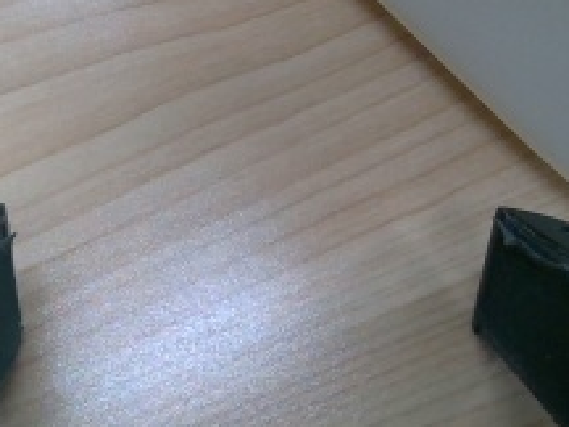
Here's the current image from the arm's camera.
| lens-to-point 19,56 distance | 4.7 inches. |
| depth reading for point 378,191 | 4.6 inches. |
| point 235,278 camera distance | 4.1 inches. |
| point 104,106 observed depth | 4.6 inches. |
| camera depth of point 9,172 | 4.2 inches. |
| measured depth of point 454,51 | 4.9 inches. |
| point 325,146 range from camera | 4.7 inches. |
